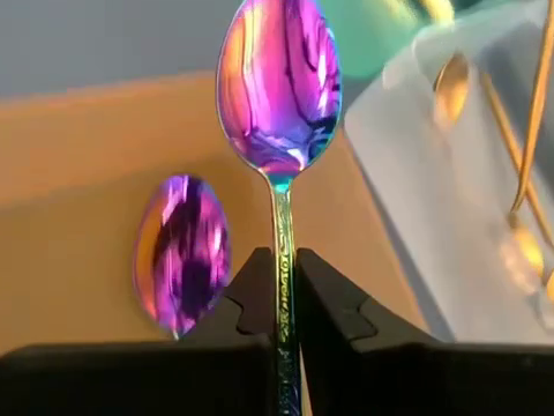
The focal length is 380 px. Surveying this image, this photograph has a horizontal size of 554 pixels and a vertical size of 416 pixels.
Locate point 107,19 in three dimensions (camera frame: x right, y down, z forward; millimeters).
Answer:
(-92, -102, 197)

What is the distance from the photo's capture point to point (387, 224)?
239 millimetres

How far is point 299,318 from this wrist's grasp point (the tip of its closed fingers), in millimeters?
19

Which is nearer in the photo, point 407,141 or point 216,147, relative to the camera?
point 216,147

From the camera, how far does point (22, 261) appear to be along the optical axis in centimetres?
14.6

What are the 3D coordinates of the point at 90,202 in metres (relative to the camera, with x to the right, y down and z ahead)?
(-0.084, -0.002, 0.163)

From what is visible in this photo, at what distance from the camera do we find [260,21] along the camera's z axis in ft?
0.33

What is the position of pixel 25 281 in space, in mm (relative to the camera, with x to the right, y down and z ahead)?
(-101, 30, 144)

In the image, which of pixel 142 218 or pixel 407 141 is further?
pixel 407 141

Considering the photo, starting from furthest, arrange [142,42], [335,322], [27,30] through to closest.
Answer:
[142,42], [27,30], [335,322]

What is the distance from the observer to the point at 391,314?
0.230 feet

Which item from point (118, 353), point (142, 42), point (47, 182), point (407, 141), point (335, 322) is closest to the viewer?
point (118, 353)

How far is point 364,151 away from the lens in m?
0.25

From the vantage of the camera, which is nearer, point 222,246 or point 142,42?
point 222,246

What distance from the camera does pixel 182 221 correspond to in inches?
6.06

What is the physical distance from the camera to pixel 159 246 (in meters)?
0.15

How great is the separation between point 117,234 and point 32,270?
3.6cm

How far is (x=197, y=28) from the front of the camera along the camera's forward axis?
0.22 metres

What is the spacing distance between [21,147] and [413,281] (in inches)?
8.65

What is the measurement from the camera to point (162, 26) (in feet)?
0.69

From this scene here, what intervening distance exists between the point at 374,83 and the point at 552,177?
0.19m

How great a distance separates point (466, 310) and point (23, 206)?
9.80 inches

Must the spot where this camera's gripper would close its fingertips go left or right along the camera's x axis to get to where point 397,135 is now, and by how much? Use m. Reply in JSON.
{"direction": "right", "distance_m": 0.067}

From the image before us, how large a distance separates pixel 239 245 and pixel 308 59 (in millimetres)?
105

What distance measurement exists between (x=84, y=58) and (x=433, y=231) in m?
0.22

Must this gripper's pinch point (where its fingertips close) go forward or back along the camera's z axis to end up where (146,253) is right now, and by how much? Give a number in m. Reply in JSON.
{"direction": "forward", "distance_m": 0.042}

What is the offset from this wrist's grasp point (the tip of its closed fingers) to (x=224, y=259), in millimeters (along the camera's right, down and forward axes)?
(-25, 3, 47)
